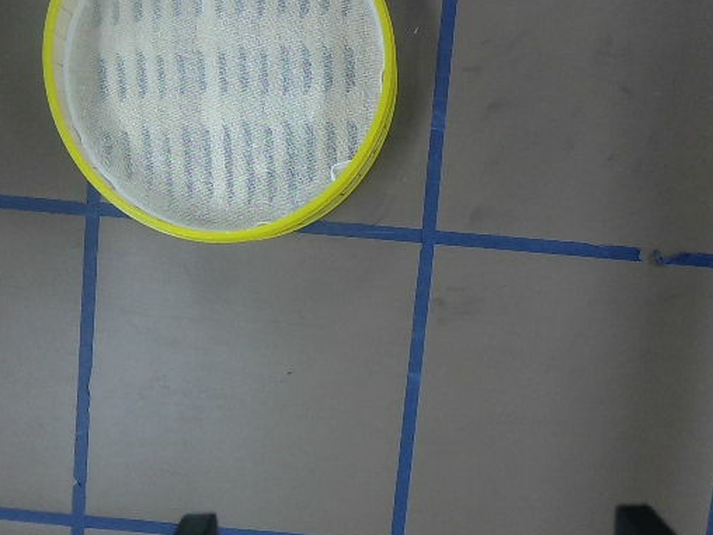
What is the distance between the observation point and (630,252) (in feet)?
1.531

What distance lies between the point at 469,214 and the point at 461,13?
0.140 metres

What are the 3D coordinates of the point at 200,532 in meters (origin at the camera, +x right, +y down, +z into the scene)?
(-0.032, 0.055, 0.133)

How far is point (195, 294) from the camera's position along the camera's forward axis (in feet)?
1.571

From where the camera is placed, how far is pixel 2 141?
1.553 feet

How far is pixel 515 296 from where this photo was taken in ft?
1.549

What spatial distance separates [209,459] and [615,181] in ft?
1.190

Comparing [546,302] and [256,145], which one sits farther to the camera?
[546,302]

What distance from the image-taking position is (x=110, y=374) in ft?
1.597

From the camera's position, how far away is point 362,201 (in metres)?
0.469

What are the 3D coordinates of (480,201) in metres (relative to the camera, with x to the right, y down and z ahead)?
(0.089, -0.047, 0.467)

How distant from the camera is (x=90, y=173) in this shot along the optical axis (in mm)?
416

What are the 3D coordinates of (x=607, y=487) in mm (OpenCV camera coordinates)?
(189, 166, 482)

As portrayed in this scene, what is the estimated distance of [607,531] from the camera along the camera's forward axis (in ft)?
1.591

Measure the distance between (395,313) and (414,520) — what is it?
0.160 metres

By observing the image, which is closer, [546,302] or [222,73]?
[222,73]

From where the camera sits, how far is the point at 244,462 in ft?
1.605

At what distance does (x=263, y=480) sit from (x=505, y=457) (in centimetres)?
18.4

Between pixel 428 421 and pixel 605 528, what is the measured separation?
6.25 inches

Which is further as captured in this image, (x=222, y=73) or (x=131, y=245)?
(x=131, y=245)

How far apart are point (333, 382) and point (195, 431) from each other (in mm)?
111
